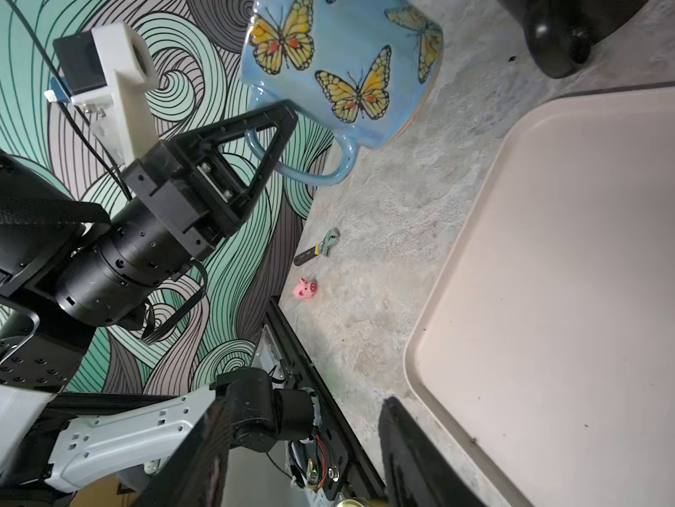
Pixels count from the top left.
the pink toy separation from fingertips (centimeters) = 42
